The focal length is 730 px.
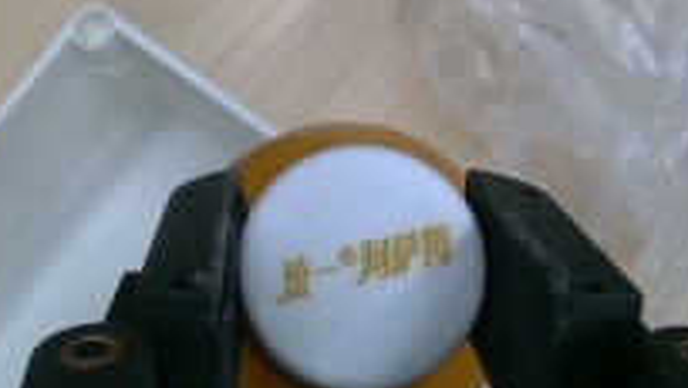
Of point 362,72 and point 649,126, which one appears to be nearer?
point 649,126

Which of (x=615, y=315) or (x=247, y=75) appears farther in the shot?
(x=247, y=75)

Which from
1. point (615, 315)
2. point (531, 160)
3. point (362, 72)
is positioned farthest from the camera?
point (362, 72)

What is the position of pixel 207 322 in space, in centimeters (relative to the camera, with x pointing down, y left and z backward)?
(1.3, 1.4, -7.2)

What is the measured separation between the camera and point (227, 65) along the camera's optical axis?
0.368 m

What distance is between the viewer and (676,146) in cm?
28.6

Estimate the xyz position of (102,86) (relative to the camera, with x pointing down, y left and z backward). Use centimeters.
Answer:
(-4.9, 10.9, -32.3)

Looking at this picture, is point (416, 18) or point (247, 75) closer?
point (416, 18)

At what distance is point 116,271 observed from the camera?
1.147 ft

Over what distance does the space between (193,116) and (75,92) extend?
5.5 centimetres

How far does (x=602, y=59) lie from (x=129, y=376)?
9.90 inches

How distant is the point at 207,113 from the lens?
0.316 metres

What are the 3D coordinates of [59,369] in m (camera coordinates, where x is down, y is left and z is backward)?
(0.016, 0.026, -0.064)

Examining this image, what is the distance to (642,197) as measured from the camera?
0.987 ft

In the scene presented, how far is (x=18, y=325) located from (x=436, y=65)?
0.763 ft

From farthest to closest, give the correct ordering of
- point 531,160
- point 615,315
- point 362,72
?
point 362,72
point 531,160
point 615,315

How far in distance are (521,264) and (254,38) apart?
0.307 m

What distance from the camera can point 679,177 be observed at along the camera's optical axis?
290mm

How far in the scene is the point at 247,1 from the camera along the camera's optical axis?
374mm

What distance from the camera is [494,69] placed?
0.964 feet

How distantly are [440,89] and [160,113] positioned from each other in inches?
5.47

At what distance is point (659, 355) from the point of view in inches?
2.77
